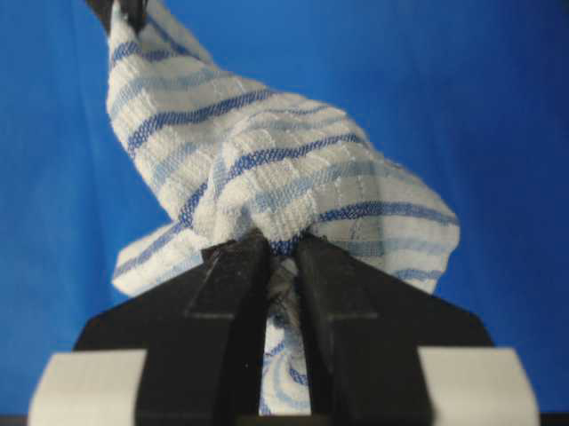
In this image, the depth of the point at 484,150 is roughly 45.9 centimeters.
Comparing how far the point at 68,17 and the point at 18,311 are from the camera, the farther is the point at 68,17.
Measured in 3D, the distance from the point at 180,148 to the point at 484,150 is 35.1 centimeters.
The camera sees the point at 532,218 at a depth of 44.2 centimeters.
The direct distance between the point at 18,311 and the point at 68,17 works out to 24.6 centimeters.
